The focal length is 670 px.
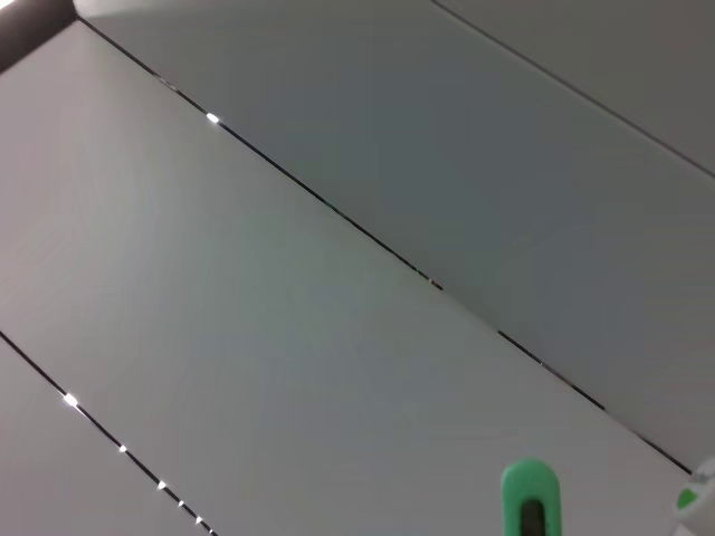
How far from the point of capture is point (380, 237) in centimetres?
90.4

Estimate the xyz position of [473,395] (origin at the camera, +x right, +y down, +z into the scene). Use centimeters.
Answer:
(13.4, 15.7, 83.8)

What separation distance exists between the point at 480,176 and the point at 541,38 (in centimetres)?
18.4

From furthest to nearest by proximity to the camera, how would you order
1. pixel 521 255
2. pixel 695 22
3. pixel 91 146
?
pixel 91 146 > pixel 521 255 > pixel 695 22

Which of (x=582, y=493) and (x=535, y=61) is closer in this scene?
(x=535, y=61)

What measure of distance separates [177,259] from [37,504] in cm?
32.9

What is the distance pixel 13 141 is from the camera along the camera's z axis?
95.1 cm

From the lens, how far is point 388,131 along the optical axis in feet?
2.381

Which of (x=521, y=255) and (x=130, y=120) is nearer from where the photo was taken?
(x=521, y=255)

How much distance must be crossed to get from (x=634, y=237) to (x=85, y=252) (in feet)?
2.201

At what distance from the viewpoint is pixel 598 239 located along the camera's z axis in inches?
24.83

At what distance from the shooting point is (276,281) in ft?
2.938

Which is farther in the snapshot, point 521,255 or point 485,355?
point 485,355

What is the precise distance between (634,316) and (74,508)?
0.637 meters

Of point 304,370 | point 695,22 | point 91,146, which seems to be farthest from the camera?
point 91,146

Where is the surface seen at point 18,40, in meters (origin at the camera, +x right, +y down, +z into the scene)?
(-1.290, -0.853, 2.541)

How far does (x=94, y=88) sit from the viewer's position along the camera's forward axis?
99.8 centimetres

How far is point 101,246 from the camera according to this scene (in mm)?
899

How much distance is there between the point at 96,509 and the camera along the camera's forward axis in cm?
76.4

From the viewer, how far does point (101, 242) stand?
35.49 inches

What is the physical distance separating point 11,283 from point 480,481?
632mm

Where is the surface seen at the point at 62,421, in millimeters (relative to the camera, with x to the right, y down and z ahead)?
(-356, 179, 803)

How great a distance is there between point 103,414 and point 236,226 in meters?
0.292
